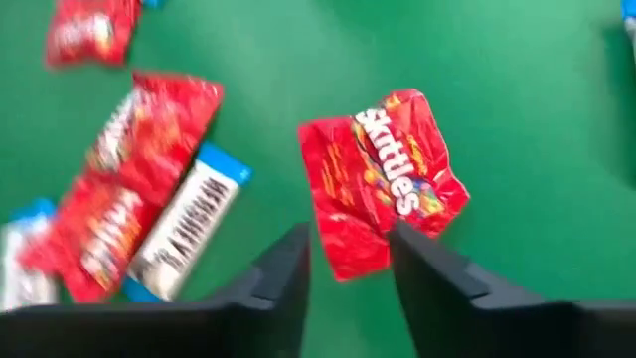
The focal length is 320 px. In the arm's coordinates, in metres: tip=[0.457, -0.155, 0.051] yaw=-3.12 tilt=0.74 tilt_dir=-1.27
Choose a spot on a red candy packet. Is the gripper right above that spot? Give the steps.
Red candy packet: pixel (383, 179)
Spot straight below the gripper: (369, 250)
Error right in the picture ≈ 0.009 m
Error up in the picture ≈ 0.033 m
Picture right, in the arm's axes = (cos(yaw), sin(yaw)) = (cos(-3.12), sin(-3.12)) = (-1.000, -0.022)
Picture up, in the arm's axes = (-sin(yaw), cos(yaw)) = (0.022, -1.000)
Move = error right * picture right + error up * picture up = 0.009 * (-1.000, -0.022) + 0.033 * (0.022, -1.000) = (-0.008, -0.033) m
New position = tip + move = (0.457, -0.155) + (-0.008, -0.033) = (0.449, -0.188) m
Length of the move = sqrt((-0.008)^2 + (-0.033)^2) = 0.034 m
Lined up (within 0.02 m)? 0.034 >= 0.02, so no
